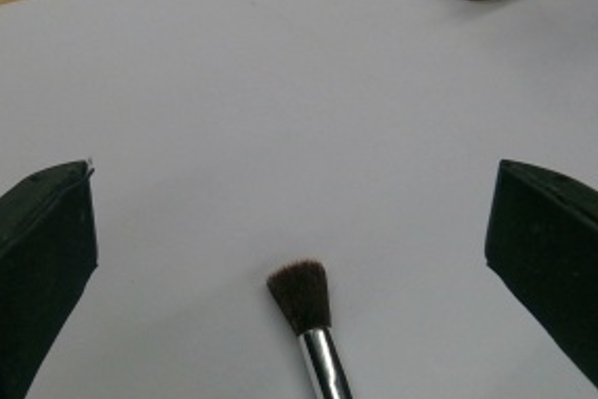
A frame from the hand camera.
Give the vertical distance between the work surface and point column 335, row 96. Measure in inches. ~0.0in
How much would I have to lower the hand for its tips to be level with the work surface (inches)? ~4.0in
